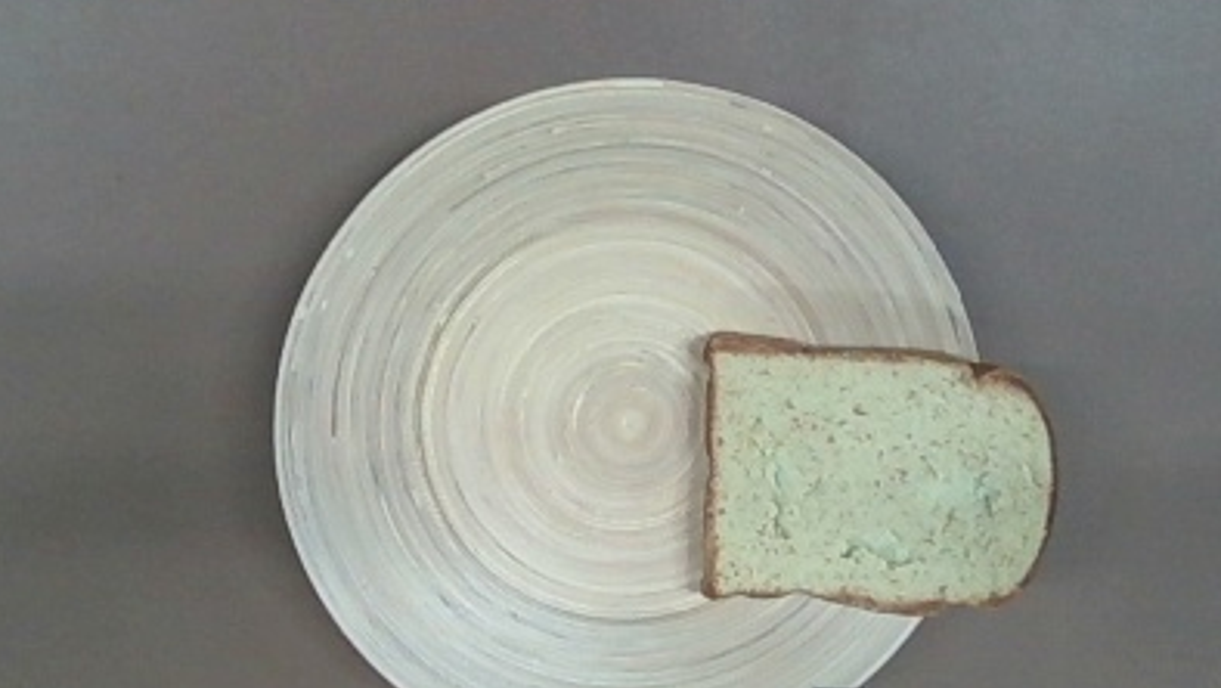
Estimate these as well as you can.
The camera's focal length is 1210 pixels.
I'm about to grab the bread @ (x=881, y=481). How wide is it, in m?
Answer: 0.138
